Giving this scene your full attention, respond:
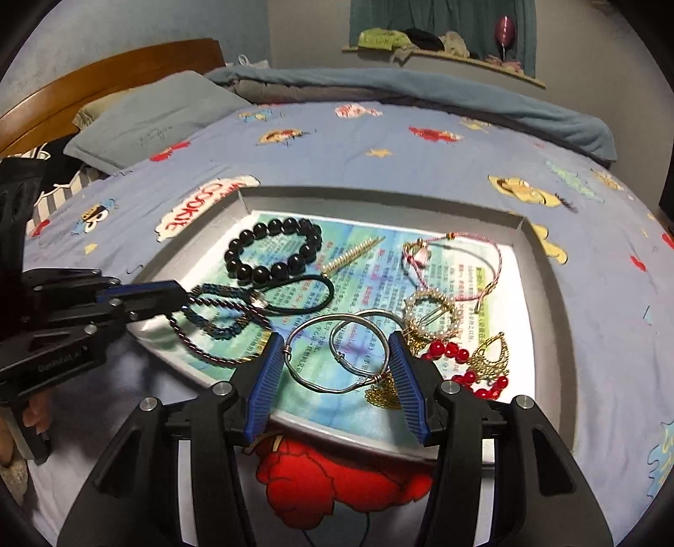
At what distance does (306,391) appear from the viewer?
13.2 cm

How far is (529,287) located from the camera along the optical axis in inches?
6.09

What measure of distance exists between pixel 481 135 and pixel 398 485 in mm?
723

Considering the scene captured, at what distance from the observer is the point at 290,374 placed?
14.0 centimetres

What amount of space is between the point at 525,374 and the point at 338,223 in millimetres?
200

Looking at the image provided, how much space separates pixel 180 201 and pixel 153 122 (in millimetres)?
578

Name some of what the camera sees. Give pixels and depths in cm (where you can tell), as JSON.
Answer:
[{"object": "grey tray", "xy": [379, 198], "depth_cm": 22.1}, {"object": "blue braided bracelet", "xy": [219, 333]}, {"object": "black hair tie", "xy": [324, 295]}, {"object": "pink cord bracelet", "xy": [493, 253]}, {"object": "purple bead bracelet", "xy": [202, 354]}, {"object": "black bead bracelet", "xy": [258, 276]}]

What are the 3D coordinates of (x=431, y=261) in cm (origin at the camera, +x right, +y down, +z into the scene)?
(7.8, -1.1, 19.6)

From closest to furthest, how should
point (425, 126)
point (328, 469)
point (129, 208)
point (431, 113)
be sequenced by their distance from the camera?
1. point (328, 469)
2. point (129, 208)
3. point (425, 126)
4. point (431, 113)

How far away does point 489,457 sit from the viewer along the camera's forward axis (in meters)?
0.085

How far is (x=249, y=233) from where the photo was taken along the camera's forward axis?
9.11 inches

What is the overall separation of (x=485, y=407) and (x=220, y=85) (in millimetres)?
1417

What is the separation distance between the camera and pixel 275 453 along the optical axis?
0.106 meters

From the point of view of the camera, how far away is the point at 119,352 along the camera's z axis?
152 mm

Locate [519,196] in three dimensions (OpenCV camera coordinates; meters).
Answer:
(0.257, -0.110, 0.280)

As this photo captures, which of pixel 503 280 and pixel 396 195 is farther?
pixel 396 195

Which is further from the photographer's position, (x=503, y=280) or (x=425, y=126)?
(x=425, y=126)

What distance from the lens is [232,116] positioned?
723 millimetres
